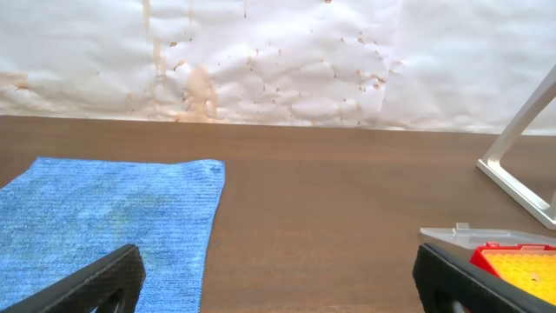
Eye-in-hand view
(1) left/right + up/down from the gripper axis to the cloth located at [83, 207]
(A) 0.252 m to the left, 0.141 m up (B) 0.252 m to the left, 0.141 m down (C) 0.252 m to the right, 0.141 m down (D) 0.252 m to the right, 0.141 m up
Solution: (B)
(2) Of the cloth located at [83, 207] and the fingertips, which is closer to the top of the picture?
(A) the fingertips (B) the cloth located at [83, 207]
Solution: (B)
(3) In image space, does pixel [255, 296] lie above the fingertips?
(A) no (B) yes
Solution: (A)
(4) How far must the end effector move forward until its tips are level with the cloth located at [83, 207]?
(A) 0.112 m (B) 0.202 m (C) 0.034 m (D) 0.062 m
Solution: (B)
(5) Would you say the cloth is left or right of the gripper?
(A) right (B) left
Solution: (B)
